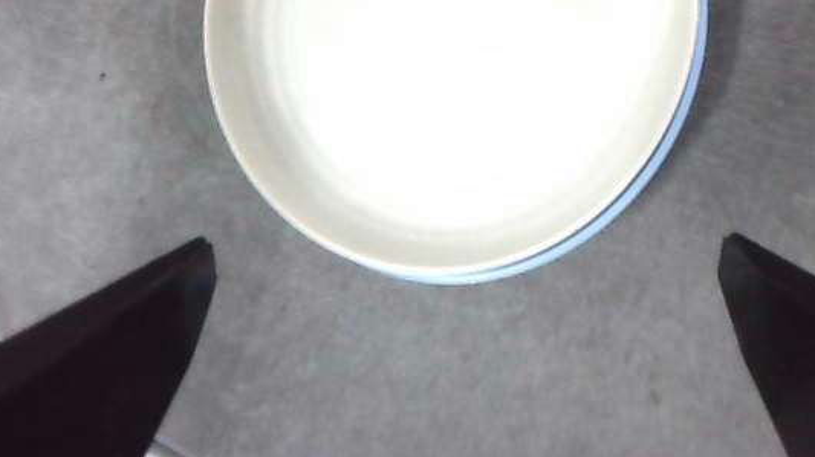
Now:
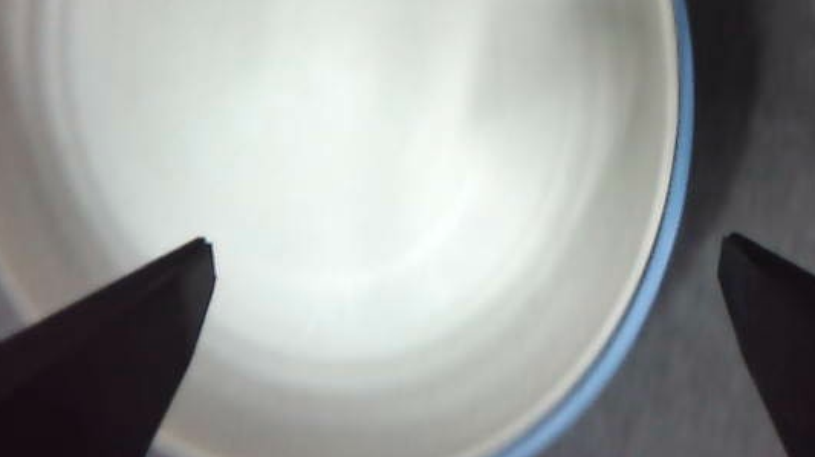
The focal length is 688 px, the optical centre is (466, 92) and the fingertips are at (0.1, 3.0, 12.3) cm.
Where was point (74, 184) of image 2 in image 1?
[274, 95]
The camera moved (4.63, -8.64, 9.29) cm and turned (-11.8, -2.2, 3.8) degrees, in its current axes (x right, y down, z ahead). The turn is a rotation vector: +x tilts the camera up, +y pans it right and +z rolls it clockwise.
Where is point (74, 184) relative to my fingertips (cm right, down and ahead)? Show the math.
In image 1: (274, 95)
Lens distortion: small
Corrected for the turn = (274, 95) rotated by (11.8, 2.2, -3.8) degrees = (295, -36)
Parallax in x = 295 - 74 = 221 px
Pixels from centre = 295 - 466 = -171 px
Depth = (focal length * move right - pixels from centre * move ahead) / parallax = (688 * 4.63 - (-171) * 9.29) / 221 = (3185.44 - (-1588.59)) / 221 = 4774.03 / 221 = 21.6 cm
Right of the camera = (x - centre x) * depth / focal length = (74 - 466) * 21.6 / 688 = -12.3 cm
Down from the camera = (y - centre y) * depth / focal length = (184 - 92) * 21.6 / 688 = 2.9 cm
From the fingertips = (right, down, depth) - fingertips = (-12.3, 2.9, 21.6) - (0.1, 3.0, 12.3) = (-12.4, -0.1, 9.3) cm
Between the fingers? no
